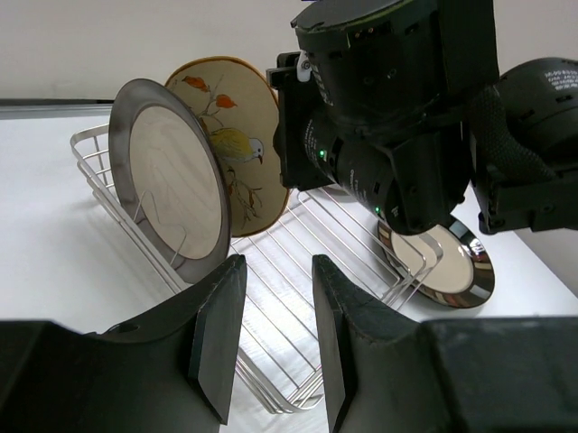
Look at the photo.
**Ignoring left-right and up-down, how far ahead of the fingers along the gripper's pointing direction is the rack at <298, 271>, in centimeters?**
Roughly 19 centimeters

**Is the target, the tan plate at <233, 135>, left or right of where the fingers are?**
Left

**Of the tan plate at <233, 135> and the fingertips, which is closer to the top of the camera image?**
The tan plate at <233, 135>

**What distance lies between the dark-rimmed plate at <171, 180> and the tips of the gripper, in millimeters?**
Roughly 270 millimeters

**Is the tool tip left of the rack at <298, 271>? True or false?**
True

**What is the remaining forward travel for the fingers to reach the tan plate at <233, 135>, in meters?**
Roughly 0.20 meters

